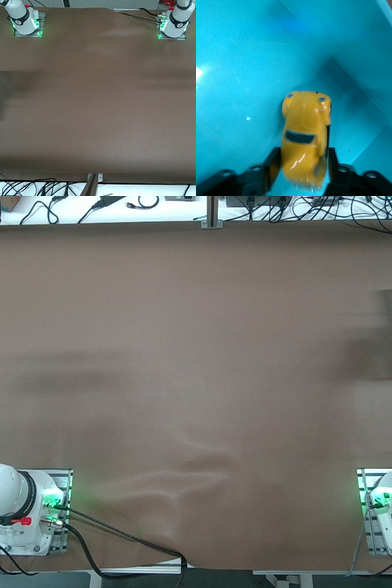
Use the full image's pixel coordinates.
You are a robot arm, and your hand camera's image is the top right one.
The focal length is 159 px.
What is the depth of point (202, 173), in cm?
17.7
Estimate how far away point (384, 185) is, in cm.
9.6
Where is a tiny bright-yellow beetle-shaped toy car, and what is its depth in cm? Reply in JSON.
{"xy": [304, 139], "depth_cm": 13.3}
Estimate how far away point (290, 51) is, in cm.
16.9
